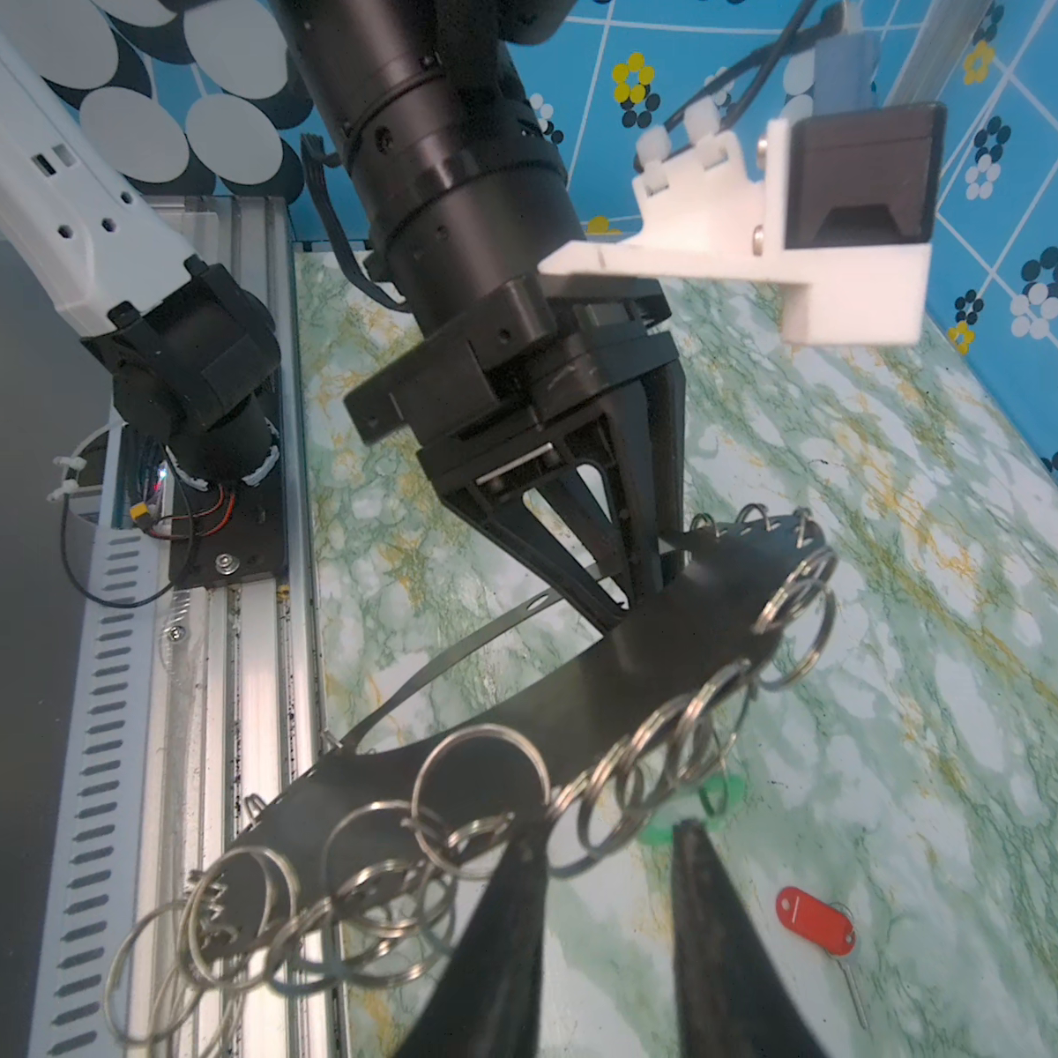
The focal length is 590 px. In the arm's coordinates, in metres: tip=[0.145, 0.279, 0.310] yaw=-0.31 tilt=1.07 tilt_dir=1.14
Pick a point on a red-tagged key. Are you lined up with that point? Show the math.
Red-tagged key: pixel (816, 920)
Going straight down, the gripper lands at: (487, 911)
Gap right in the image: about 0.198 m
Gap up in the image: about -0.004 m
Image right, in the arm's axes = (cos(yaw), sin(yaw)) = (cos(-0.31), sin(-0.31)) = (0.952, -0.305)
Image up, in the arm's axes = (-sin(yaw), cos(yaw)) = (0.305, 0.952)
Move = gap right * image right + gap up * image up = 0.198 * (0.952, -0.305) + (-0.004) * (0.305, 0.952) = (0.187, -0.064) m
Goal = tip + move = (0.145, 0.279) + (0.187, -0.064) = (0.332, 0.215) m
Length of the move = sqrt(0.187^2 + (-0.064)^2) = 0.198 m
Lined up (within 0.02 m)? 0.198 >= 0.02, so no
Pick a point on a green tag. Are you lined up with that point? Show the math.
Green tag: pixel (719, 790)
Going straight down, the gripper lands at: (487, 911)
Gap right in the image: about 0.145 m
Gap up in the image: about 0.064 m
Image right, in the arm's axes = (cos(yaw), sin(yaw)) = (cos(-0.31), sin(-0.31)) = (0.952, -0.305)
Image up, in the arm's axes = (-sin(yaw), cos(yaw)) = (0.305, 0.952)
Move = gap right * image right + gap up * image up = 0.145 * (0.952, -0.305) + 0.064 * (0.305, 0.952) = (0.158, 0.017) m
Goal = tip + move = (0.145, 0.279) + (0.158, 0.017) = (0.303, 0.296) m
Length of the move = sqrt(0.158^2 + 0.017^2) = 0.159 m
Lined up (within 0.02 m)? 0.159 >= 0.02, so no
